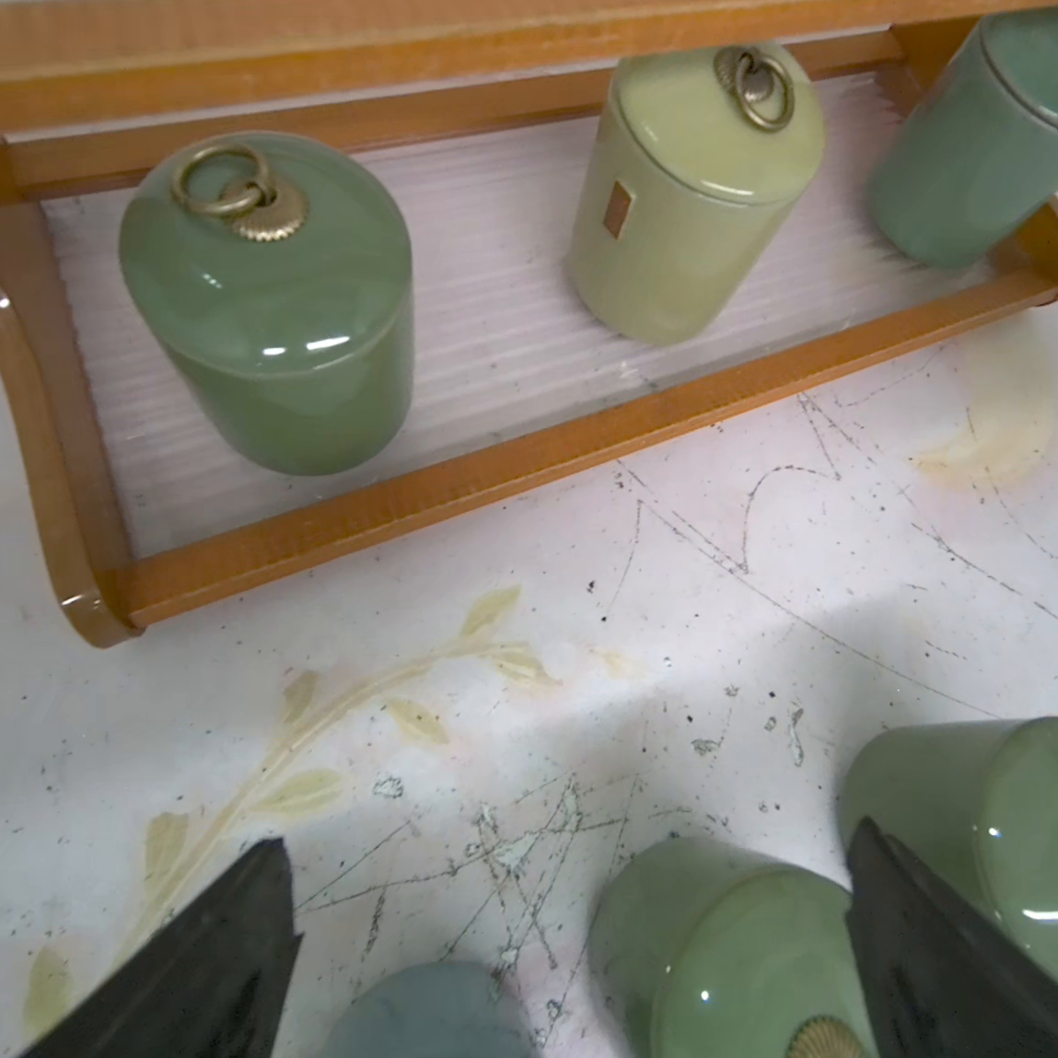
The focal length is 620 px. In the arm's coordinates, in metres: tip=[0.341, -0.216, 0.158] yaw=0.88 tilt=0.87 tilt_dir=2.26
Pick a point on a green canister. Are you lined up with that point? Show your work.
Green canister: pixel (719, 943)
Where the gripper would land if lowered vertically: (490, 824)
Offset right in the picture ≈ 0.052 m
Offset up in the picture ≈ -0.023 m
Picture right, in the arm's axes = (cos(yaw), sin(yaw)) = (cos(0.88), sin(0.88)) = (0.637, 0.771)
Picture up, in the arm's axes = (-sin(yaw), cos(yaw)) = (-0.771, 0.637)
Move = offset right × picture right + offset up × picture up = 0.052 × (0.637, 0.771) + (-0.023) × (-0.771, 0.637) = (0.051, 0.025) m
Target = tip + move = (0.341, -0.216) + (0.051, 0.025) = (0.392, -0.191) m
Length of the move = √(0.051² + 0.025²) = 0.057 m
Lined up (within 0.02 m)? 0.057 ≥ 0.02, so no
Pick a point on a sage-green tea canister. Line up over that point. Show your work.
Sage-green tea canister: pixel (265, 237)
Where the gripper would land if lowered vertically: (490, 824)
Offset right in the picture ≈ -0.074 m
Offset up in the picture ≈ 0.135 m
Picture right, in the arm's axes = (cos(yaw), sin(yaw)) = (cos(0.88), sin(0.88)) = (0.637, 0.771)
Picture up, in the arm's axes = (-sin(yaw), cos(yaw)) = (-0.771, 0.637)
Move = offset right × picture right + offset up × picture up = -0.074 × (0.637, 0.771) + 0.135 × (-0.771, 0.637) = (-0.151, 0.029) m
Target = tip + move = (0.341, -0.216) + (-0.151, 0.029) = (0.190, -0.187) m
Length of the move = √((-0.151)² + 0.029²) = 0.154 m
Lined up already (within 0.02 m)? 0.154 ≥ 0.02, so no
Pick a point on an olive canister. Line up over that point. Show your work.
Olive canister: pixel (713, 133)
Where the gripper would land if lowered vertically: (490, 824)
Offset right in the picture ≈ 0.053 m
Offset up in the picture ≈ 0.197 m
Picture right, in the arm's axes = (cos(yaw), sin(yaw)) = (cos(0.88), sin(0.88)) = (0.637, 0.771)
Picture up, in the arm's axes = (-sin(yaw), cos(yaw)) = (-0.771, 0.637)
Move = offset right × picture right + offset up × picture up = 0.053 × (0.637, 0.771) + 0.197 × (-0.771, 0.637) = (-0.118, 0.166) m
Target = tip + move = (0.341, -0.216) + (-0.118, 0.166) = (0.223, -0.050) m
Length of the move = √((-0.118)² + 0.166²) = 0.204 m
Lined up already (within 0.02 m)? 0.204 ≥ 0.02, so no
